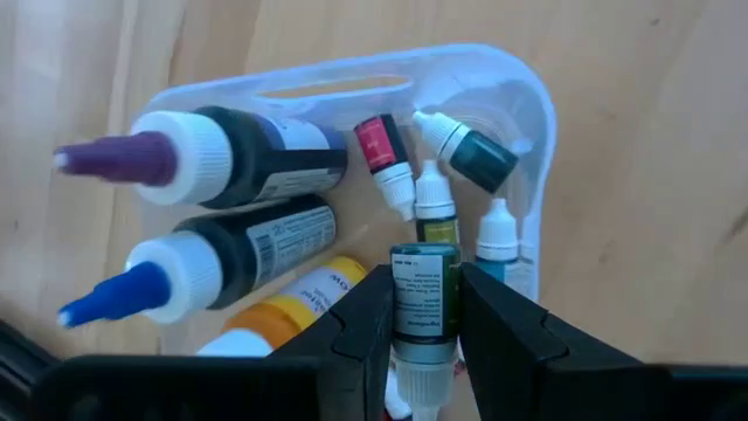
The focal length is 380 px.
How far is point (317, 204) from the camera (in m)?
0.19
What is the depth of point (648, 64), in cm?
14.9
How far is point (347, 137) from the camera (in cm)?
19.5
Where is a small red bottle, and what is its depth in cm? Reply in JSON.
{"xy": [380, 147], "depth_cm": 16.7}
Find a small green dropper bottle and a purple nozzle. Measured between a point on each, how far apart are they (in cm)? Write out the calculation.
Small green dropper bottle: at (426, 291), depth ≈ 9.3 cm
Purple nozzle: at (134, 158), depth ≈ 9.5 cm
Offset across the image ≈ 8.0 cm
Depth offset = 9.5 - 9.3 = 0.2 cm
Total distance = √(offset across the image² + depth offset²) = √(8.0² + 0.2²) = 8.0 cm
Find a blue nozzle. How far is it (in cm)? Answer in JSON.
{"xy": [131, 291], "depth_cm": 10.5}
